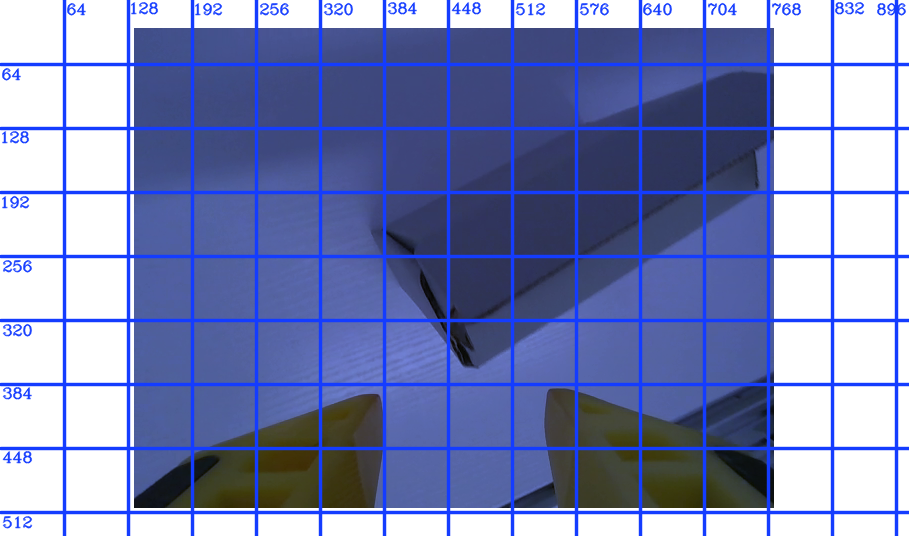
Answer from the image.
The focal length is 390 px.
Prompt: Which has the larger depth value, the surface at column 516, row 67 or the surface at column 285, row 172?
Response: The surface at column 516, row 67

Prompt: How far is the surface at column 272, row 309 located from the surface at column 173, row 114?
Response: 10.2 cm

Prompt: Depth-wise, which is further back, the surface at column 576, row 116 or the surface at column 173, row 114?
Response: The surface at column 576, row 116

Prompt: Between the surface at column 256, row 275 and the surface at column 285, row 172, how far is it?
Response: 5.5 cm

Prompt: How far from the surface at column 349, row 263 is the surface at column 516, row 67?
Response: 14.9 cm

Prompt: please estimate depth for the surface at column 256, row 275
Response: 20.1 cm

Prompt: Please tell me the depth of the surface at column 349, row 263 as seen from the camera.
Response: 21.6 cm

